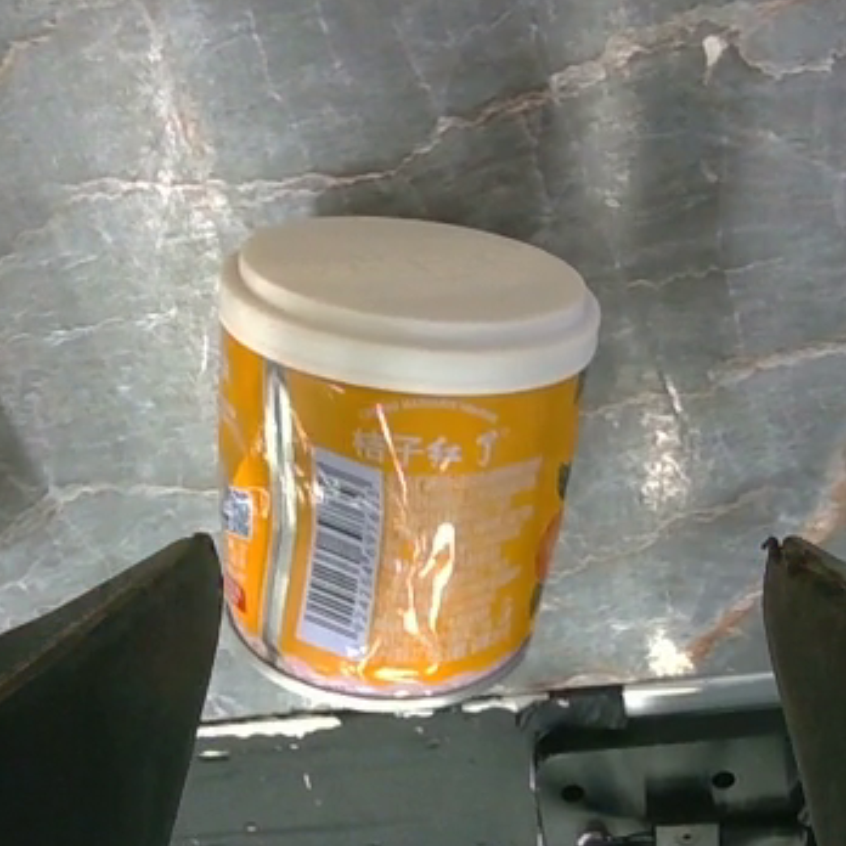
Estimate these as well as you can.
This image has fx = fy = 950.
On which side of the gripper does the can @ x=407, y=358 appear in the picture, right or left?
Left.
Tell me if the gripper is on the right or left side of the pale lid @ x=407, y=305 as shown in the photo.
Right.
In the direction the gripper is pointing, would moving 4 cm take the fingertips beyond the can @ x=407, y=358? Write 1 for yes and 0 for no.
1
